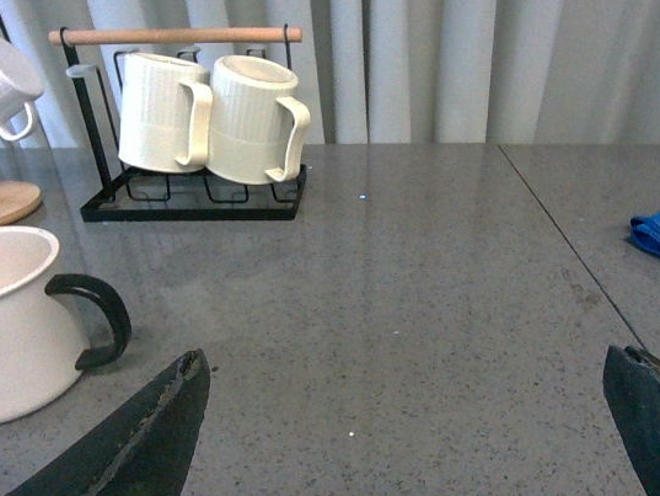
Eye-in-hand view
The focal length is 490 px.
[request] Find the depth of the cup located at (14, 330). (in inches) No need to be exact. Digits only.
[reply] 11
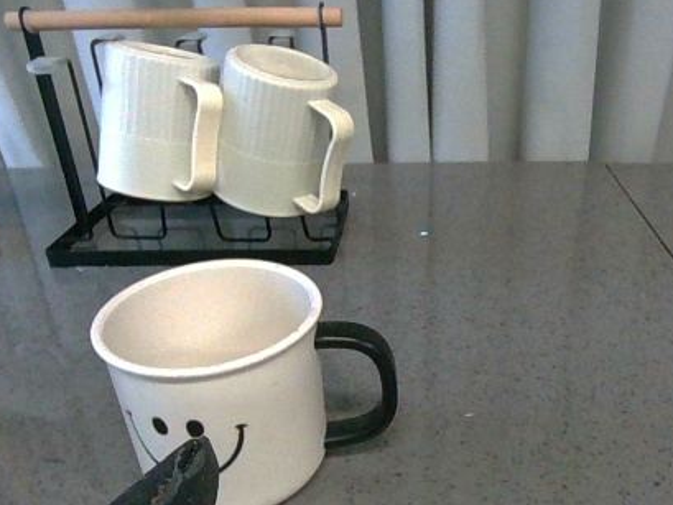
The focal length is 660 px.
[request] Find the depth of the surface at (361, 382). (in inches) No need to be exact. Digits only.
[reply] 15
